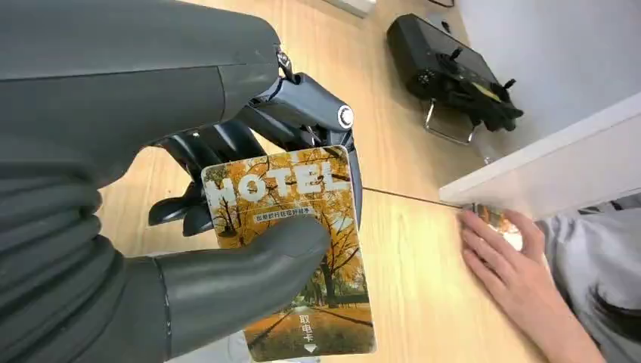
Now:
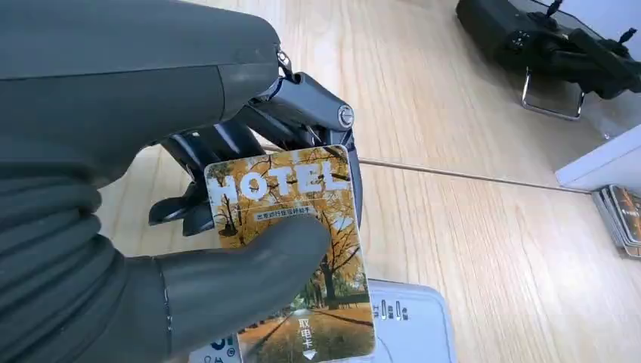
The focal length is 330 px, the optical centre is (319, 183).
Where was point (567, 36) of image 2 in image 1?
[461, 81]
